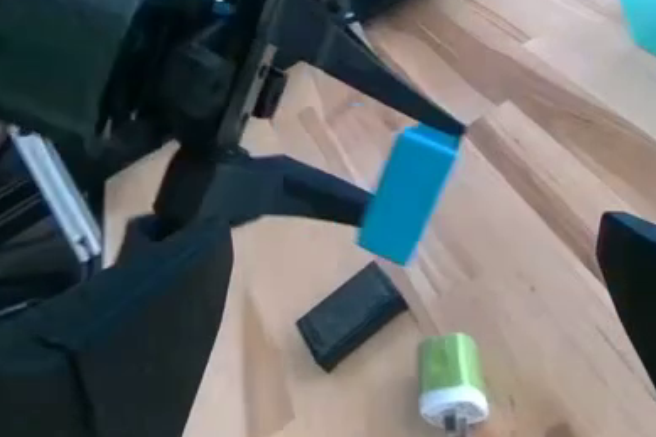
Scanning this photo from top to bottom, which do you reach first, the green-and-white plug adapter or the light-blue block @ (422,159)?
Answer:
The light-blue block
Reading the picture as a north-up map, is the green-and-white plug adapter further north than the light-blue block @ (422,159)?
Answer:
No
